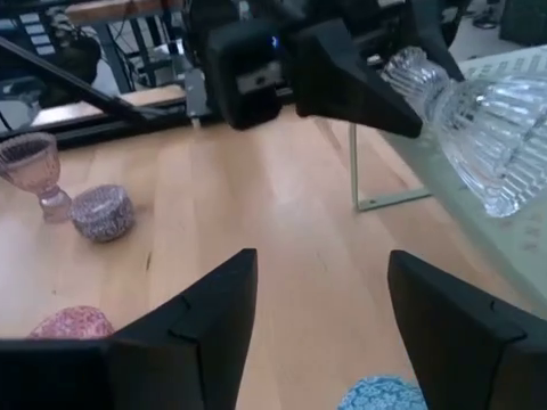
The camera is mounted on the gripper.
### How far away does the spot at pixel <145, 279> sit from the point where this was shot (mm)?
From the viewpoint of this photo, the spot at pixel <145, 279> is 359 mm away.

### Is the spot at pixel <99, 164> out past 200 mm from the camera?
Yes

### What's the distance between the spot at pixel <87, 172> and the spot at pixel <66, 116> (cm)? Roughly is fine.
The spot at pixel <87, 172> and the spot at pixel <66, 116> are 20 cm apart.

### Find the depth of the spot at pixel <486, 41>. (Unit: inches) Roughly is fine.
The spot at pixel <486, 41> has a depth from the camera of 117 in.

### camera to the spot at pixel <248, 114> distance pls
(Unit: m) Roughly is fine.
The spot at pixel <248, 114> appears at a camera distance of 0.23 m.

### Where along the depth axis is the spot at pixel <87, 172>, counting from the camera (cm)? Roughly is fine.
The spot at pixel <87, 172> is at a depth of 53 cm.

